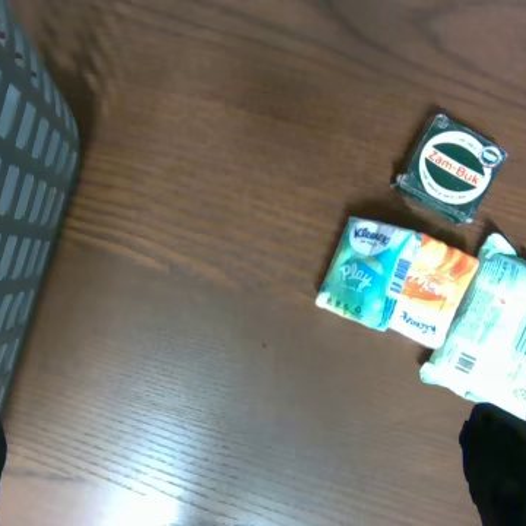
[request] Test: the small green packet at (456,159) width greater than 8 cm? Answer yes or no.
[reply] No
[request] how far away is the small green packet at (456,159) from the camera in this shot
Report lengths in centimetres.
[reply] 35.8 cm
